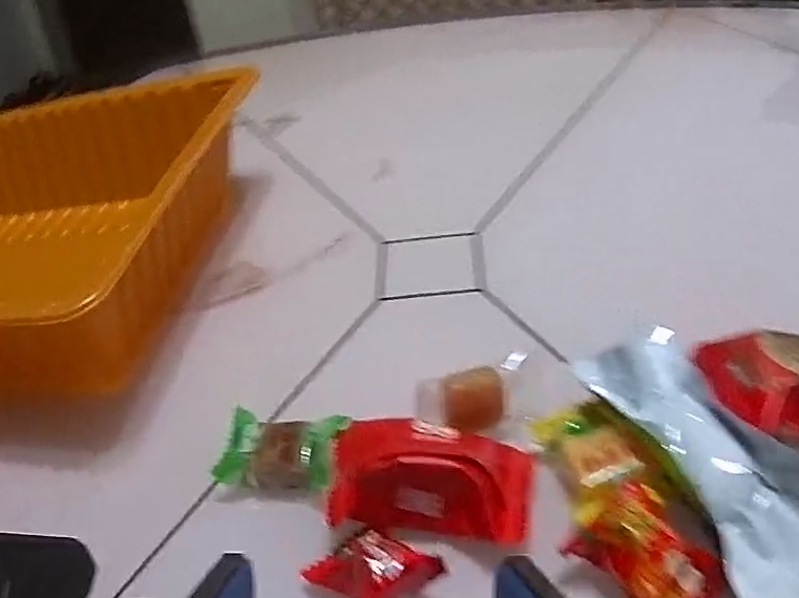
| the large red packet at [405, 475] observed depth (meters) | 0.240 |
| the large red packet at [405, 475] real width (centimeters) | 3.4 |
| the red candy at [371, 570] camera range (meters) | 0.224 |
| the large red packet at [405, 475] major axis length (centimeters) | 6.2 |
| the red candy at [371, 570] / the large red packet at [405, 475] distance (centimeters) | 3.2 |
